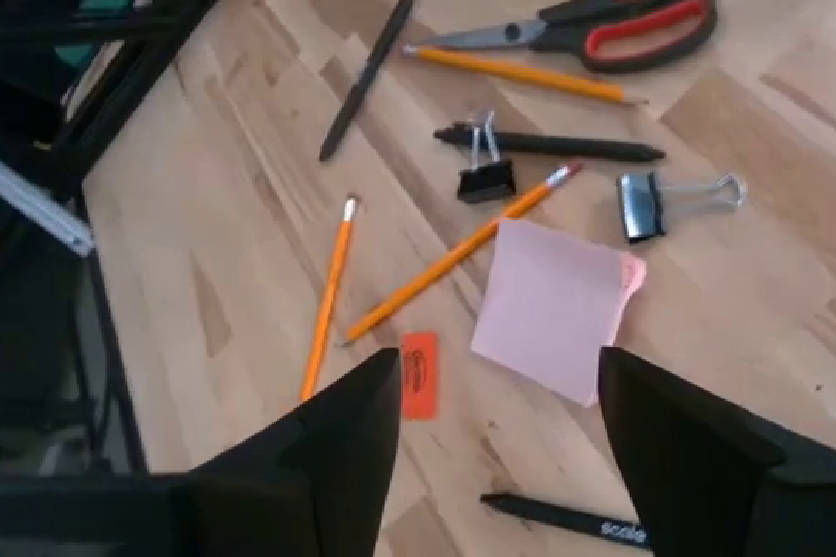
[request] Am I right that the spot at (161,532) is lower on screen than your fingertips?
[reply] Yes.
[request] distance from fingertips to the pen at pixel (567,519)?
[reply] 16.3 cm.
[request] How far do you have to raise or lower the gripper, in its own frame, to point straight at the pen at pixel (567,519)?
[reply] 13.3 cm down.
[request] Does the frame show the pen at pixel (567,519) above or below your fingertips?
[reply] Below.
